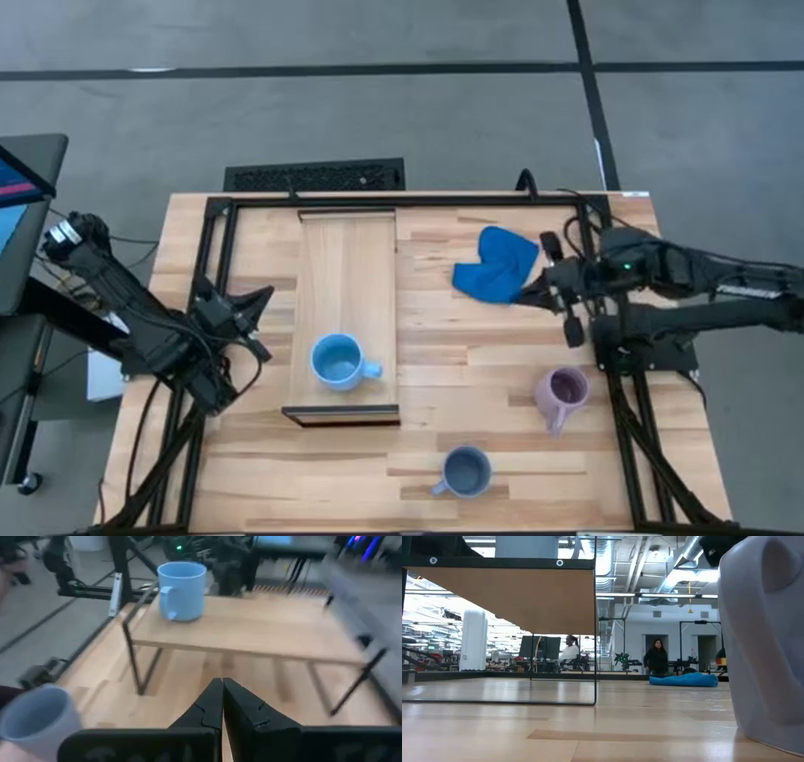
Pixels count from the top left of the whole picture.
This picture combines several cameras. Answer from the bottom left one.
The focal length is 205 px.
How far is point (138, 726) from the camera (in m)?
0.380
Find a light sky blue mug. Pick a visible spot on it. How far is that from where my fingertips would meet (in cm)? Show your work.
Where the fingertips would meet: pixel (221, 684), depth ~ 10.9 cm
Light sky blue mug: pixel (182, 592), depth ~ 33.4 cm
Forward = object depth - fingertip depth = 33.4 - 10.9 = 22.5 cm
Right of the fingertips ~ -4.2 cm
Down from the fingertips ~ -11.3 cm
Total distance = sqrt(forward**2 + right**2 + down**2) = sqrt(22.5**2 + (-4.2)**2 + (-11.3)**2) = 25.5 cm
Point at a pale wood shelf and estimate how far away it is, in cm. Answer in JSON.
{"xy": [263, 630], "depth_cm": 37.5}
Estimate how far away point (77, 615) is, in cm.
209.5
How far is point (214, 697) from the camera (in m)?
0.080
